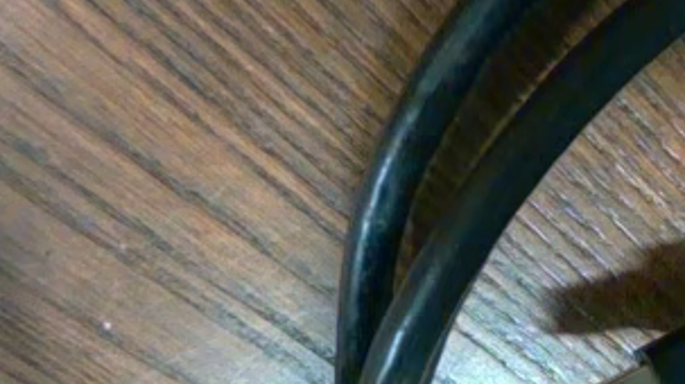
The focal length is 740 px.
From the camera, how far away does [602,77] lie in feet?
0.23

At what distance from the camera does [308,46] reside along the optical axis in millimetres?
78

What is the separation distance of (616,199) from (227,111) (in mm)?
44

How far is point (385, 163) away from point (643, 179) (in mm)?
30

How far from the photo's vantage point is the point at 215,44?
0.08m

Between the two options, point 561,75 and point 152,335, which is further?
point 152,335

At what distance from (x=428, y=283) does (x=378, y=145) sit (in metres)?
0.02

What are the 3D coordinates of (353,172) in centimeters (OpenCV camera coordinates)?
(0.2, -0.2, 8.3)

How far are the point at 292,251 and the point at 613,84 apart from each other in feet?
0.13

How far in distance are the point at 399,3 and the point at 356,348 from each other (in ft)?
0.13

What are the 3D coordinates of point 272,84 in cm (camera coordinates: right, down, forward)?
(-0.7, -1.1, 8.0)

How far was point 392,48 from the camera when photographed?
78 mm

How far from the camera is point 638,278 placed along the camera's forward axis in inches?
3.35

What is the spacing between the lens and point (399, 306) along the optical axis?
7.7cm

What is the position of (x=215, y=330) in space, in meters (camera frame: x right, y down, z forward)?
(-0.015, 0.017, 0.091)

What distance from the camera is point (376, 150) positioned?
0.261ft

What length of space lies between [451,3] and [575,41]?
0.01 meters

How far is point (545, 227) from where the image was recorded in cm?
8.4

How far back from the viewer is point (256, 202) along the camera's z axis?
85 millimetres
